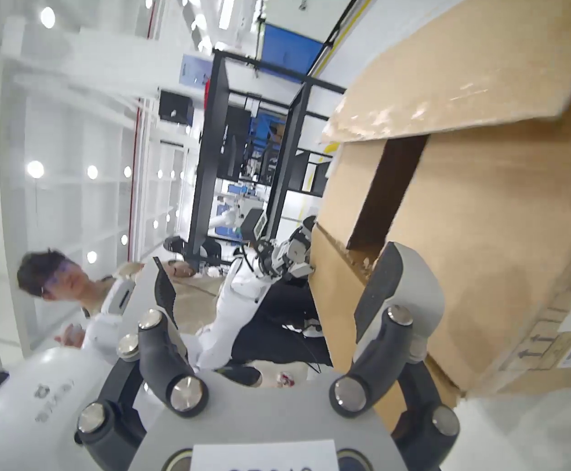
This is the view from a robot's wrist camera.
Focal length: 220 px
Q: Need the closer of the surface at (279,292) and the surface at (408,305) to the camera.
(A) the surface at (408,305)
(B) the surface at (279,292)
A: A
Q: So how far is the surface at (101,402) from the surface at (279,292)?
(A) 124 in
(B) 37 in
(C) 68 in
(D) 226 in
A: B
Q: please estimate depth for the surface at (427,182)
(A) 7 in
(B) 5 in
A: A
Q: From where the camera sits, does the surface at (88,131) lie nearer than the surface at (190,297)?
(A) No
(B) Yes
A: A
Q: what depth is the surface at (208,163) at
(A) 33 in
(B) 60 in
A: A
